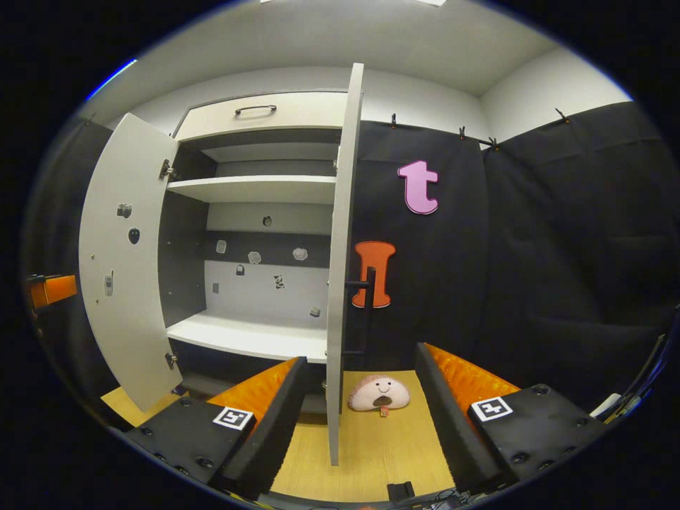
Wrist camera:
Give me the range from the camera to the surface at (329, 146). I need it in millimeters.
583 mm
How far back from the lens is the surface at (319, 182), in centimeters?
48.1 cm
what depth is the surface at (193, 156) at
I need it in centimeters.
54.6 cm
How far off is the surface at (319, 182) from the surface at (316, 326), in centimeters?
52.4 cm
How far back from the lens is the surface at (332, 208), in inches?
30.8 in
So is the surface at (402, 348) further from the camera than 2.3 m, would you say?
no
